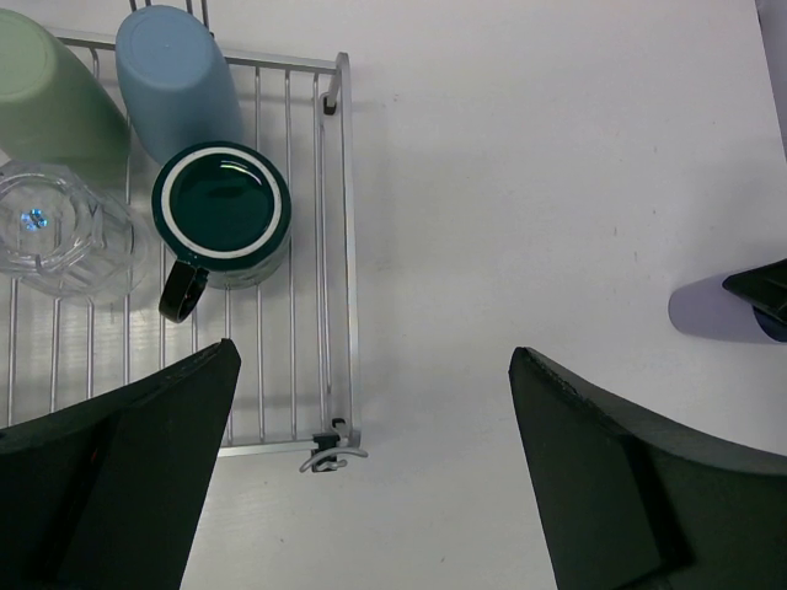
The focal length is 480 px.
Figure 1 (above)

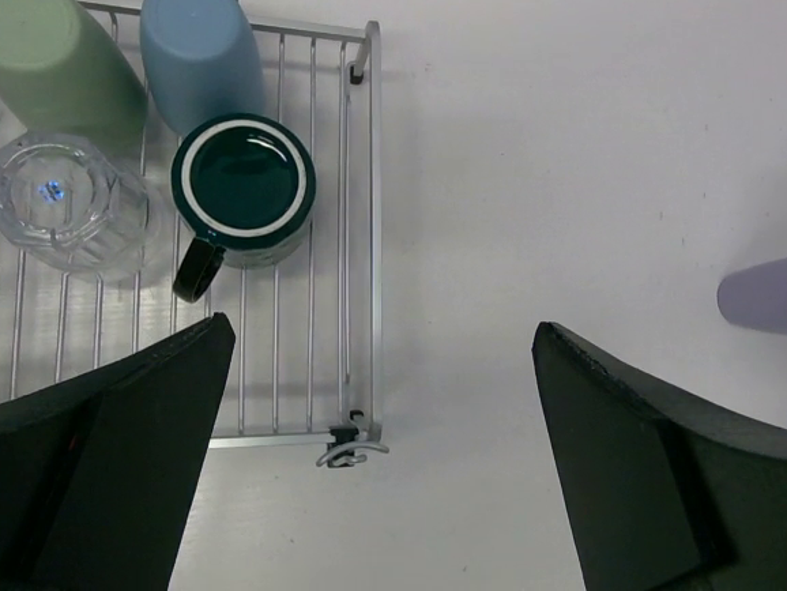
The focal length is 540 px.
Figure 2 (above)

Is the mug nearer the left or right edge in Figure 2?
left
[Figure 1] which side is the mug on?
left
